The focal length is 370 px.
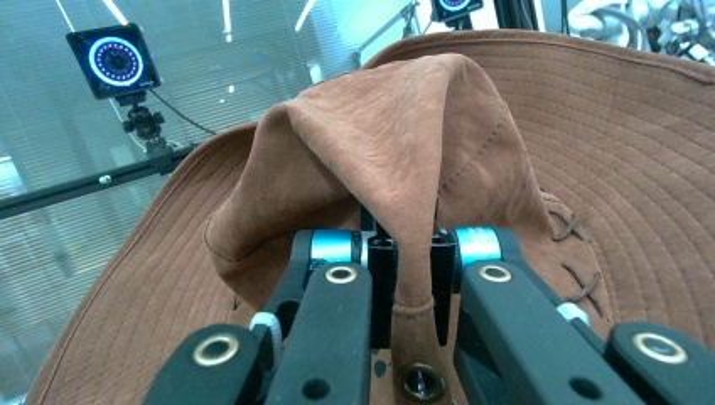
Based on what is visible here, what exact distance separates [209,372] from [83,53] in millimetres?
875

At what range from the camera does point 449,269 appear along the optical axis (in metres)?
0.086

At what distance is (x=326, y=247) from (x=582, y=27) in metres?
2.813

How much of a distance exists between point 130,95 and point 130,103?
17 mm

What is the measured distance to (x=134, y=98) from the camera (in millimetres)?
755

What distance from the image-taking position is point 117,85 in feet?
2.384

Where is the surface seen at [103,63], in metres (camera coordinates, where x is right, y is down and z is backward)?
(-0.497, -0.272, -0.712)

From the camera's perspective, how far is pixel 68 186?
787mm

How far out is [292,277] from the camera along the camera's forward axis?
0.266ft

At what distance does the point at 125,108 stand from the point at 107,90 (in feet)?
0.180

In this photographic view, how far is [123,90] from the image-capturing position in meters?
0.733

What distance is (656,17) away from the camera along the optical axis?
2.379 m

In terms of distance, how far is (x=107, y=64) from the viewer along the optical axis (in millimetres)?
715

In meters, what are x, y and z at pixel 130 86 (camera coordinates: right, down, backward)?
(-0.459, -0.234, -0.738)

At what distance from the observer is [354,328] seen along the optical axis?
0.195 ft

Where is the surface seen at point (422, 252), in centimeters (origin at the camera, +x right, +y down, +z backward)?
(1.4, 1.1, -8.1)
